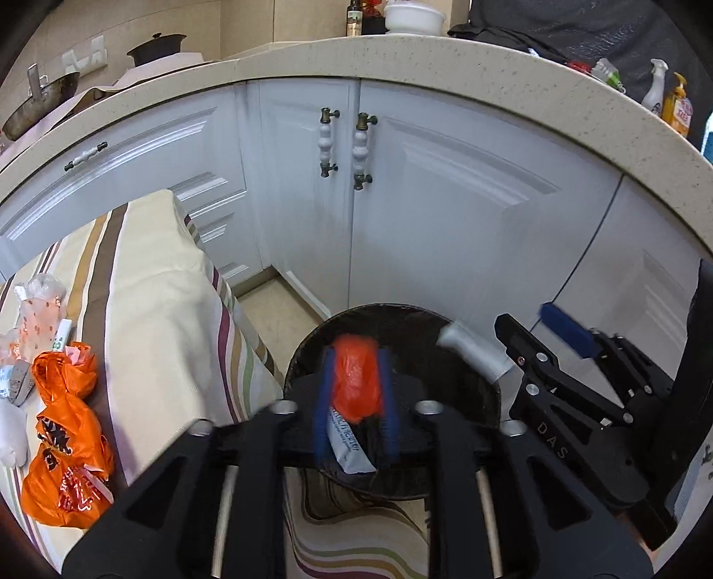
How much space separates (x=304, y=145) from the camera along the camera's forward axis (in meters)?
0.46

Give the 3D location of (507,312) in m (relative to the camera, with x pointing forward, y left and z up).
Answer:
(0.319, -0.194, -0.032)

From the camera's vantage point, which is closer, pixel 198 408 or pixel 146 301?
pixel 198 408

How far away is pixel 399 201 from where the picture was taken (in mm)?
371

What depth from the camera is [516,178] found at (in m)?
0.23

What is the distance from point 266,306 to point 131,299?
31.17 inches

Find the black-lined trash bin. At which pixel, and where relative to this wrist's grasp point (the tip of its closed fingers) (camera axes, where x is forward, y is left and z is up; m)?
(473,401), offset (0.214, -0.164, -0.128)

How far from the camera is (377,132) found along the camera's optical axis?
1.089 feet

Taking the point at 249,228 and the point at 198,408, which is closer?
the point at 198,408

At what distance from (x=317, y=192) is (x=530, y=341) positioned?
46.8 centimetres

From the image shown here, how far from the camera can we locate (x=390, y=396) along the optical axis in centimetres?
8.8

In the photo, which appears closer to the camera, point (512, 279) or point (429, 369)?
point (512, 279)

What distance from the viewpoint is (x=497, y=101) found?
0.585 feet

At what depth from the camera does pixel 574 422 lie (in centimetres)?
7.6

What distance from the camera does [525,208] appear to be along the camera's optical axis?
0.788 feet

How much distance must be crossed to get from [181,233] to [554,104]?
0.36 m

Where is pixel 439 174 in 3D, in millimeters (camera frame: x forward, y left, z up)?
(303, -98, 136)

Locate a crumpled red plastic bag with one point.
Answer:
[357, 379]

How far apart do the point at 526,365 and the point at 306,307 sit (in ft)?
2.83
